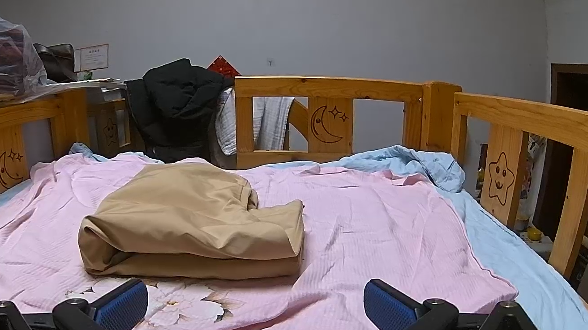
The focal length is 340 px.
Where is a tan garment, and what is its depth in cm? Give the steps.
Position in the image: (190, 220)
Endpoints: (87, 216), (303, 224)
Span in pixels = √((303 − 87)² + (224 − 216)²) = 216 px
True span ≈ 26.6 cm
Depth = focal length × true span ÷ span in pixels = 340 × 26.6 ÷ 216 = 41.9 cm
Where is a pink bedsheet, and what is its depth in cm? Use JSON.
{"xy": [384, 226], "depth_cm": 50.4}
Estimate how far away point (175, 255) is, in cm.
37.7
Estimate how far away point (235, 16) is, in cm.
216.7
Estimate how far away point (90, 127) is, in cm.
102.0
